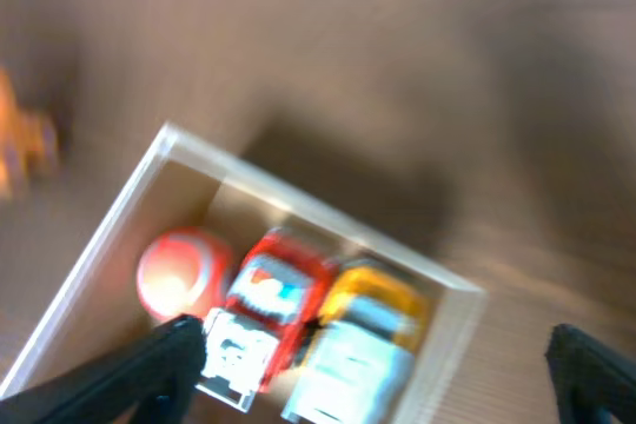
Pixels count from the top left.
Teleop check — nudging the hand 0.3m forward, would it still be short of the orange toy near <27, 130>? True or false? False.
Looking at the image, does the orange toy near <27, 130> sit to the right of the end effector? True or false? False.
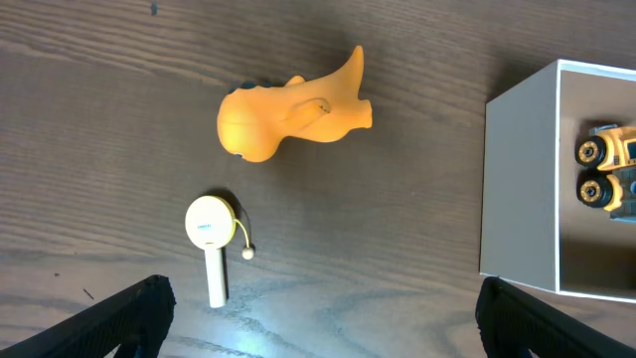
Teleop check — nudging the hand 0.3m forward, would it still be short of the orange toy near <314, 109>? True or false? False.
